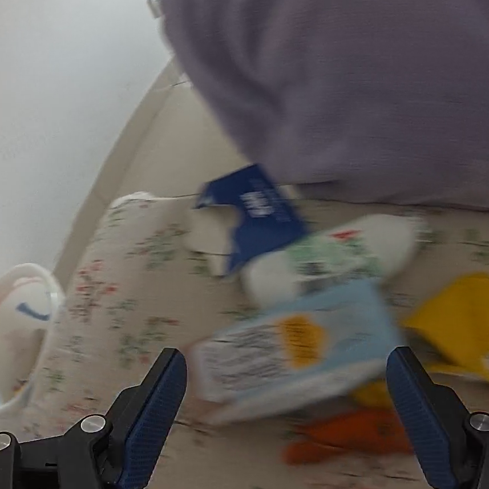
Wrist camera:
Between the white plastic bottle and the pale blue packet located at (312,349), the greater distance from the camera belongs to the white plastic bottle.
The camera sees the yellow wrapper located at (480,323) at a depth of 18 centimetres.
Side to side, the width of the pale blue packet located at (312,349) is about 6 centimetres.
The lilac blanket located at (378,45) has a depth from the camera of 18 centimetres.
